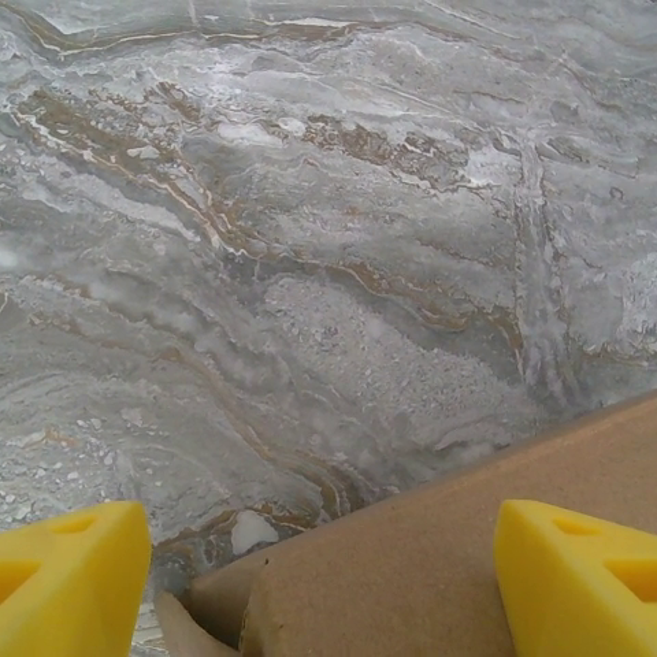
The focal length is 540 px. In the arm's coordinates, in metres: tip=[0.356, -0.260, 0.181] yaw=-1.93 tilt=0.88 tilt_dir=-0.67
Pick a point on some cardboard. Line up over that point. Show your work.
Cardboard: pixel (396, 578)
Where the gripper would land: (308, 532)
Gap right in the image ≈ 0.015 m
Gap up in the image ≈ -0.007 m
Image right, in the arm's axes = (cos(yaw), sin(yaw)) = (cos(-1.93), sin(-1.93)) = (-0.352, -0.936)
Image up, in the arm's axes = (-sin(yaw), cos(yaw)) = (0.936, -0.352)
Move = gap right × image right + gap up × image up = 0.015 × (-0.352, -0.936) + (-0.007) × (0.936, -0.352) = (-0.012, -0.012) m
New position = tip + move = (0.356, -0.260) + (-0.012, -0.012) = (0.344, -0.272) m
Distance to move = √((-0.012)² + (-0.012)²) = 0.017 m
Already lined up (within 0.02 m)? 0.017 < 0.02, so yes
